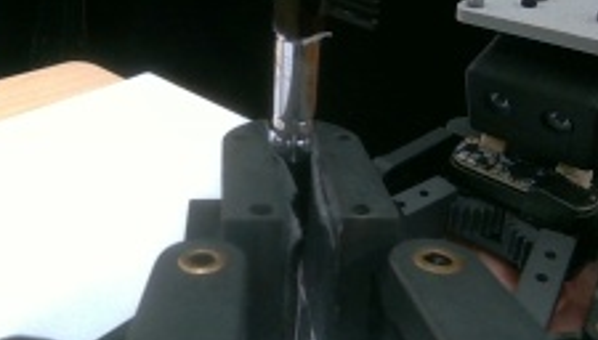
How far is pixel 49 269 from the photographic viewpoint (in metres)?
0.335

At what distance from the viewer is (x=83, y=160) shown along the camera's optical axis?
1.445ft

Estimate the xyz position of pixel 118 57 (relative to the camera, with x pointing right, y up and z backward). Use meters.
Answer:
(-0.482, 0.301, -1.477)

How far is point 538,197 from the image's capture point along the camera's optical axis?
0.187m

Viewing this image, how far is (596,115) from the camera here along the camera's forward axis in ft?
0.539

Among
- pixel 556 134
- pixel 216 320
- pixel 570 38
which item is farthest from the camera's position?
pixel 556 134

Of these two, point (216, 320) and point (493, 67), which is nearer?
point (216, 320)

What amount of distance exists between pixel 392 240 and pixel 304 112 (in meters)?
0.026

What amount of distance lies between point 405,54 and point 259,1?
329mm

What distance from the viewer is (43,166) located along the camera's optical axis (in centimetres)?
42.0

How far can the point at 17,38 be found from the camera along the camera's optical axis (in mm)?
1329

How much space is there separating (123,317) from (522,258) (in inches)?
8.72

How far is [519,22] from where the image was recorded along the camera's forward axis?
0.167 metres

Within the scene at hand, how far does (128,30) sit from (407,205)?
1.371 metres

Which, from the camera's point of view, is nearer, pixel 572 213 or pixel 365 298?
pixel 365 298

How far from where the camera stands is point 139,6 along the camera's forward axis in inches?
54.36

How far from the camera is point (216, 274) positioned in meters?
0.068

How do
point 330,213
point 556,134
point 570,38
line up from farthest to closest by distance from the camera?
point 556,134, point 570,38, point 330,213

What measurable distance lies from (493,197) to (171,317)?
157mm

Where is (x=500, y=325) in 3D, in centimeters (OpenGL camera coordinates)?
(2.1, -1.6, -6.4)

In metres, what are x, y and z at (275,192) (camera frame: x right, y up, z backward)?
(-0.004, -0.003, -0.084)

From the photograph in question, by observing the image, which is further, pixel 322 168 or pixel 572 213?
pixel 572 213

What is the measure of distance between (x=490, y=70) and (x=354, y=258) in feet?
0.386
